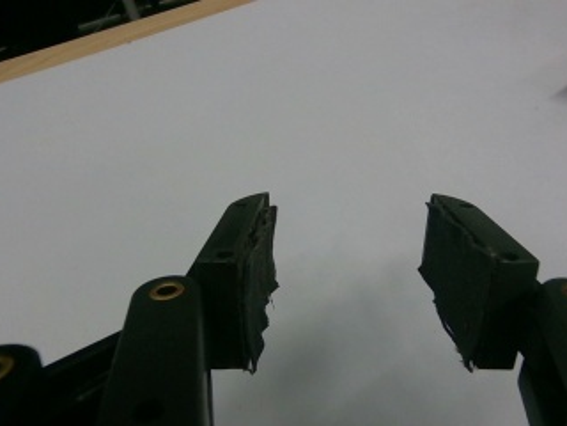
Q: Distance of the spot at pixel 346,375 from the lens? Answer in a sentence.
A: It's about 0.15m away.
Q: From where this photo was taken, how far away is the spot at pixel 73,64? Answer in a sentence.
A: Its depth is about 0.34m.
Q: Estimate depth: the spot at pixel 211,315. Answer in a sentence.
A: The spot at pixel 211,315 sits about 0.08m away.
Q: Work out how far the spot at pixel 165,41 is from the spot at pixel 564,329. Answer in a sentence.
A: The distance is about 0.37m.
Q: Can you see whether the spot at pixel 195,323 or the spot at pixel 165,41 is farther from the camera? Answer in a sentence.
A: My answer is the spot at pixel 165,41.
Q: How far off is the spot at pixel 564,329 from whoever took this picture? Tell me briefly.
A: Roughly 0.06m.
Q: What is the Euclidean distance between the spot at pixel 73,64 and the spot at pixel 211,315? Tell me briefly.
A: 0.35m
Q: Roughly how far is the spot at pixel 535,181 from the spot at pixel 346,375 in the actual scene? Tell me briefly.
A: 0.15m
